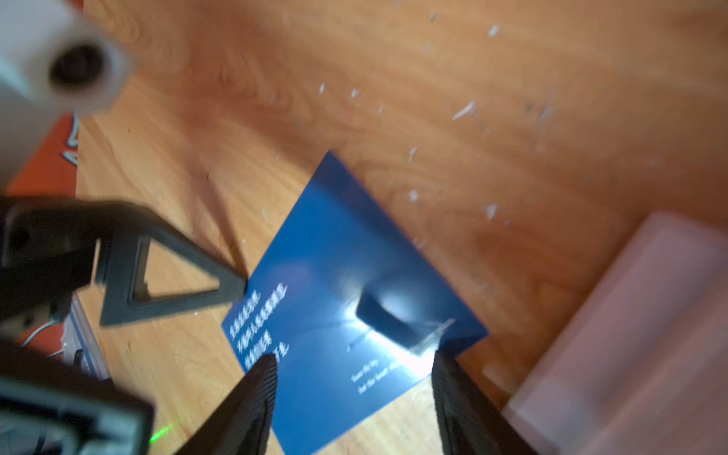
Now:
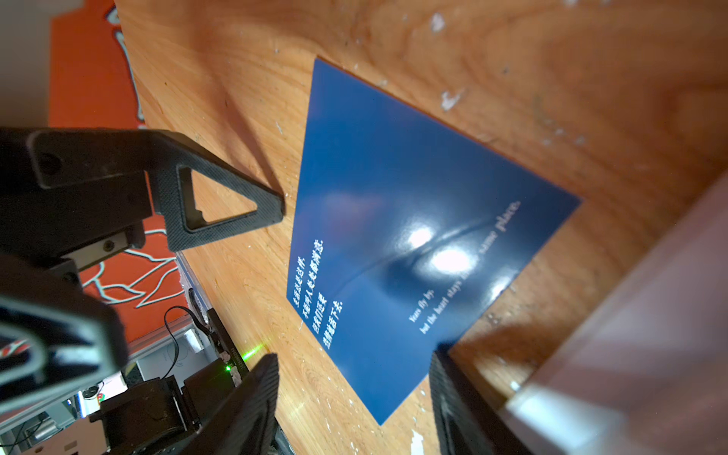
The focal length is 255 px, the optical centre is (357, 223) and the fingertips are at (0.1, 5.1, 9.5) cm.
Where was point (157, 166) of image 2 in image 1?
[115, 236]
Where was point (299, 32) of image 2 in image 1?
[303, 156]
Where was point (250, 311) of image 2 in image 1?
[173, 386]
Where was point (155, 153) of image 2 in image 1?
[117, 223]
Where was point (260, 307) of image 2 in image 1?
[191, 382]
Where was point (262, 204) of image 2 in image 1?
[226, 284]
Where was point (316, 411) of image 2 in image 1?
out of view
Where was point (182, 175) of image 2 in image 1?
[142, 248]
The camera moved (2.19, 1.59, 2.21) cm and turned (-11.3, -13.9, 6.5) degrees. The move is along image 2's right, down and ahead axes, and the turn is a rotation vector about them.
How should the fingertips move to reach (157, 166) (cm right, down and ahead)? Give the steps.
In image 1: (115, 236)
Lens distortion: small
Corrected for the turn = (115, 236) rotated by (11.3, 13.9, -6.5) degrees = (212, 207)
Parallax in x = 212 - 157 = 55 px
Pixels from centre = 212 - 357 = -145 px
Depth = (focal length * move right - pixels from centre * move ahead) / parallax = (255 * 2.19 - (-145) * 2.21) / 55 = (558.45 - (-320.45)) / 55 = 878.9 / 55 = 16.0 cm
Right of the camera ≈ -12.5 cm
Down from the camera ≈ -3.4 cm
Offset = (right, down, depth) - fingertips = (-12.5, -3.4, 16.0) - (0.1, 5.1, 9.5) = (-12.6, -8.5, 6.5) cm
Would the fingertips close on that exact spot? no
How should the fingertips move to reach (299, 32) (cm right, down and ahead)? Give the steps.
In image 1: (303, 156)
Lens distortion: small, but non-square pixels can throw off triangulation
Depth by eye ≈ 10.2 cm
Right of the camera ≈ -2.3 cm
Down from the camera ≈ -7.1 cm
Offset = (right, down, depth) - fingertips = (-2.3, -7.1, 10.2) - (0.1, 5.1, 9.5) = (-2.4, -12.2, 0.7) cm
Would the fingertips close on that exact spot? no
